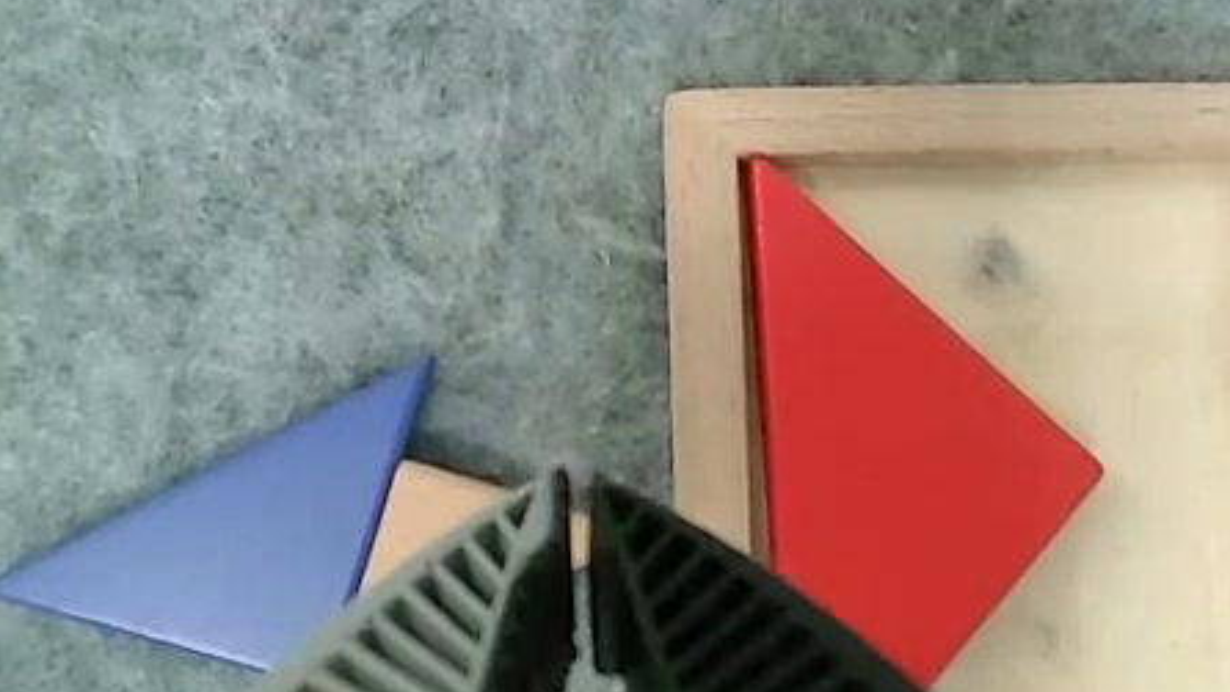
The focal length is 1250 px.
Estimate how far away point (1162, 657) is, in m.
0.168
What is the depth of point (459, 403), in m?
0.164
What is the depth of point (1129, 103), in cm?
16.3
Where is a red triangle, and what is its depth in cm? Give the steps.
Position in the image: (886, 425)
Edge pixels: (767, 505), (938, 318)
Span in pixels = sqrt((938 - 767)^2 + (505 - 318)^2) = 253 px
Physical span ≈ 3.2 cm
Distance from the camera = focal length * physical span / span in pixels = 1250 * 3.2 / 253 = 15.8 cm
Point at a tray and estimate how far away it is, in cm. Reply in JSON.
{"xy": [704, 381], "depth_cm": 16.0}
